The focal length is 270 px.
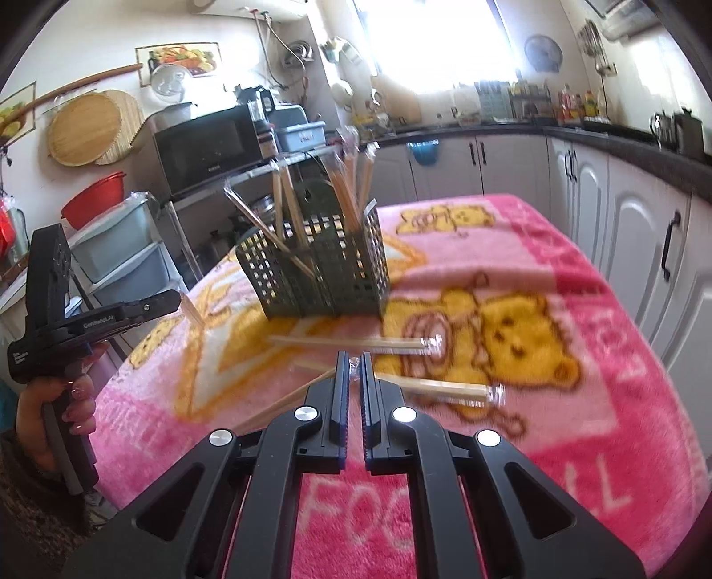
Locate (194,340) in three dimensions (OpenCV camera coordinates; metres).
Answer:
(-0.256, 0.076, 0.385)

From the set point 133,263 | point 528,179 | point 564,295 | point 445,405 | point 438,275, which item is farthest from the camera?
point 528,179

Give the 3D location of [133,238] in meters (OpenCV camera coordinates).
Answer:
(-0.714, -0.177, 0.663)

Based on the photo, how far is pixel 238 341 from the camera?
1.155 ft

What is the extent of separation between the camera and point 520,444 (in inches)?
5.75

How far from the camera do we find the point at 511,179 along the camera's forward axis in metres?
1.226

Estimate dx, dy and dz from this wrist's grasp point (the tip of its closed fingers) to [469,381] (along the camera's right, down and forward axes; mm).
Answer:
(98, 39, 81)

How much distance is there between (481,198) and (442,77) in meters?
1.654

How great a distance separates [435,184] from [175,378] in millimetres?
1556

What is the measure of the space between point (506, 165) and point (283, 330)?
1459mm

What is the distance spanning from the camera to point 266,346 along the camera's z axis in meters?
0.326

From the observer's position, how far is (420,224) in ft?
1.784

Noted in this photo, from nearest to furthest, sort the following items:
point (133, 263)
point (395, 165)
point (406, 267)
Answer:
1. point (406, 267)
2. point (133, 263)
3. point (395, 165)

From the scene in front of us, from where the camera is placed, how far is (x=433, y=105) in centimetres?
161.9

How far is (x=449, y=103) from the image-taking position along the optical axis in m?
1.552

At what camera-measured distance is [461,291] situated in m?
0.319

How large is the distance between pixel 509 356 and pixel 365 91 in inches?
87.75

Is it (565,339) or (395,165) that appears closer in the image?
(565,339)

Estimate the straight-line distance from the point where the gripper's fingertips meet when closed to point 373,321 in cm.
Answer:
18.9

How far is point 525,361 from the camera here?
20.5cm

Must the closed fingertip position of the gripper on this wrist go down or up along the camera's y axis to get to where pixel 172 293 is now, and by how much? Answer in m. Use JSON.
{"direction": "up", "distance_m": 0.036}

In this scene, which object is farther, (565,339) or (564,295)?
(564,295)

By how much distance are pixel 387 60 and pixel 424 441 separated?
7.998 ft

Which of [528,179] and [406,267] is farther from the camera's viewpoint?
[528,179]

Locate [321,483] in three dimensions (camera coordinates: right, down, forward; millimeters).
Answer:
(-23, 139, 164)

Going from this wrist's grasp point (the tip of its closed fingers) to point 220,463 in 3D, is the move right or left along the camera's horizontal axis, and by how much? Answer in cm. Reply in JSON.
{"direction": "left", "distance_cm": 3.6}

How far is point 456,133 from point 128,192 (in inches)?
64.96
